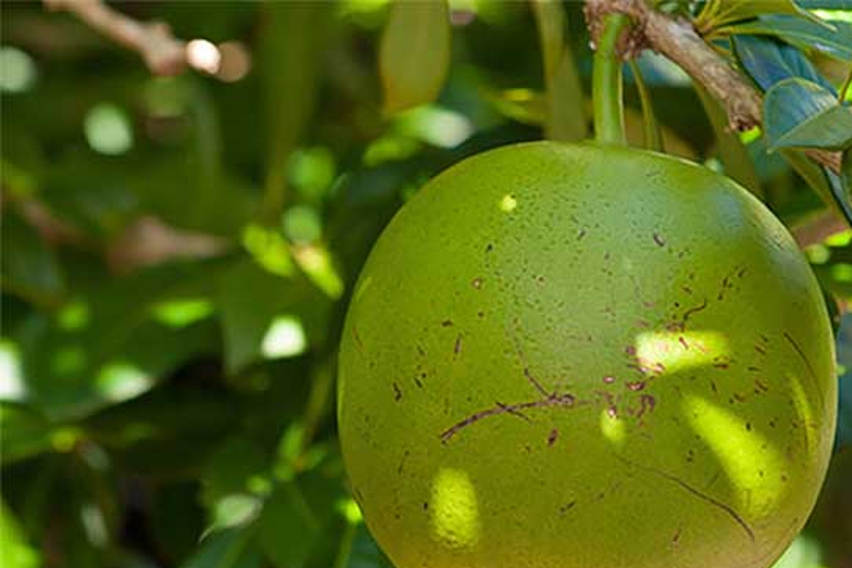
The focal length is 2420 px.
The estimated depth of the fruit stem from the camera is 0.840 m.
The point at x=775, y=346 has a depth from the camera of 0.762 m.
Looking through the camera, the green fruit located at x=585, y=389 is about 0.735 m away.
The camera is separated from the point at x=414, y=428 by 0.755 m.
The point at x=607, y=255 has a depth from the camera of 0.749 m.
